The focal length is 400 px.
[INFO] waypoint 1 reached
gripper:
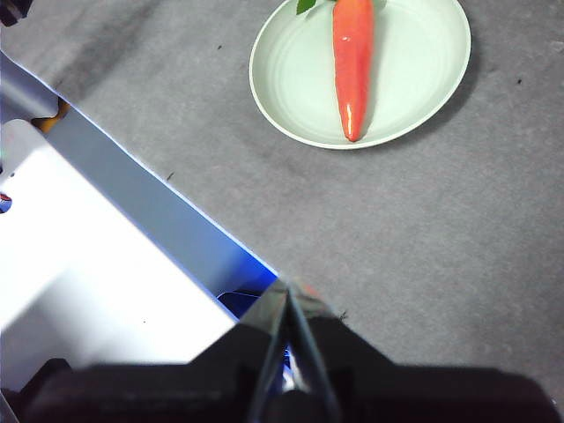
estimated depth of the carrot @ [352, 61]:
0.349 m
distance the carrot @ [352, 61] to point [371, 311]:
0.212 m
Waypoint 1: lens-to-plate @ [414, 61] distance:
0.366 m
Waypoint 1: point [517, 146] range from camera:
0.320 m
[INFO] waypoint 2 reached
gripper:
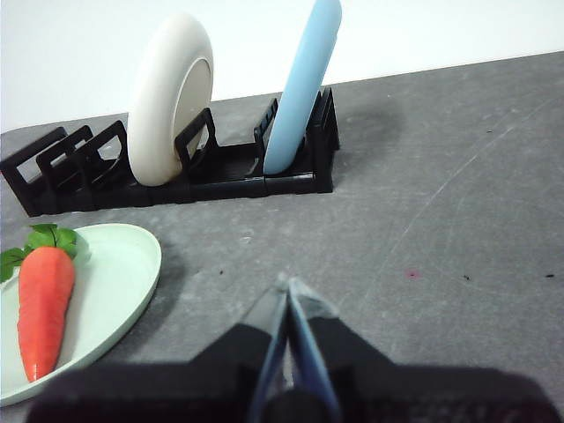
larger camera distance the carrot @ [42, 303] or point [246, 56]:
point [246, 56]
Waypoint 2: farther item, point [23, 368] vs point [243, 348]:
point [23, 368]
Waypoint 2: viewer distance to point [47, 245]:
0.373 m
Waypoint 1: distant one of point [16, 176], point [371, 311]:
point [16, 176]
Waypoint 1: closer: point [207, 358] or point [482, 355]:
point [207, 358]
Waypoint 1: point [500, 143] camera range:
0.324 m
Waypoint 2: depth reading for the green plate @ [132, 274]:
0.360 m
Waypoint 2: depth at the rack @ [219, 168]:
0.521 m
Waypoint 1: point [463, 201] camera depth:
0.317 m
